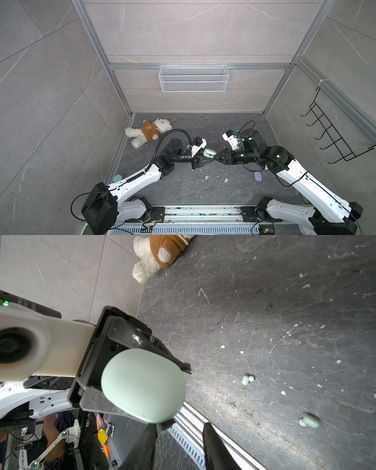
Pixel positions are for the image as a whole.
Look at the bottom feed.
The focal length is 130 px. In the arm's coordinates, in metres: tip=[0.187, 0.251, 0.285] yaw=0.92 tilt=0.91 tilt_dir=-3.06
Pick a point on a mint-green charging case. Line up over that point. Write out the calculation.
Mint-green charging case: at (142, 386)
Spot straight below the gripper: (256, 391)
Gap right in the picture ≈ -0.013 m
Gap up in the picture ≈ 0.028 m
Picture right, in the arm's axes = (cos(yaw), sin(yaw)) = (cos(0.92), sin(0.92)) = (0.606, 0.796)
Picture up, in the arm's axes = (-sin(yaw), cos(yaw)) = (-0.796, 0.606)
Move = gap right × picture right + gap up × picture up = -0.013 × (0.606, 0.796) + 0.028 × (-0.796, 0.606) = (-0.030, 0.007) m
New position = tip + move = (0.187, 0.251) + (-0.030, 0.007) = (0.157, 0.258) m
Length of the move = √((-0.030)² + 0.007²) = 0.031 m
Lined up to begin with (within 0.02 m)? 0.031 ≥ 0.02, so no
